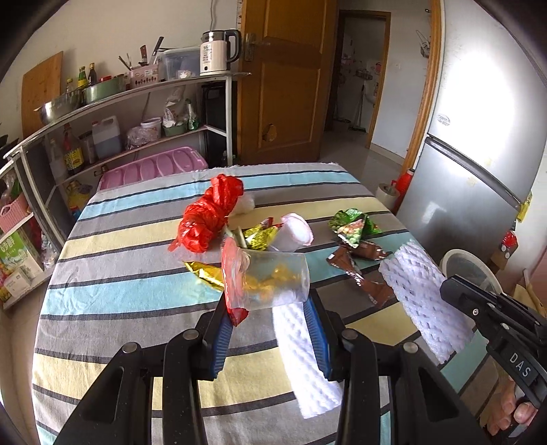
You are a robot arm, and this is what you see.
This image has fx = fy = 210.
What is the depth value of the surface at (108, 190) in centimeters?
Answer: 34.4 centimeters
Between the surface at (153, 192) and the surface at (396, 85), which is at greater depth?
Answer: The surface at (396, 85)
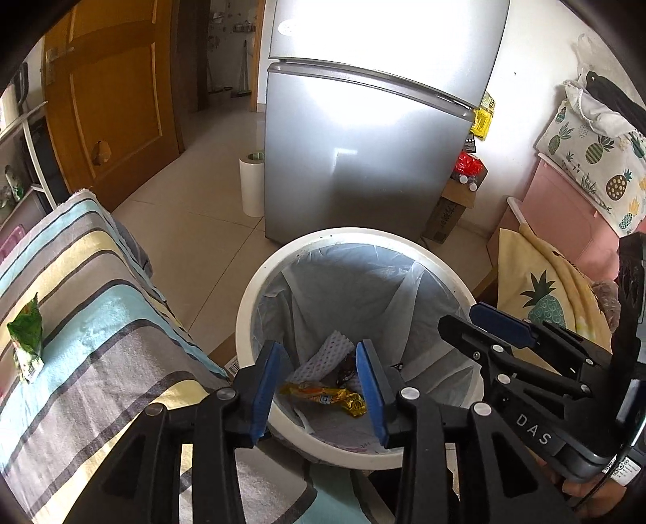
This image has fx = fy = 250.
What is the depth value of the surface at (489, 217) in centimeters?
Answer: 103.2 centimeters
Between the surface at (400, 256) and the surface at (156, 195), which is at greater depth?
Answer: The surface at (156, 195)
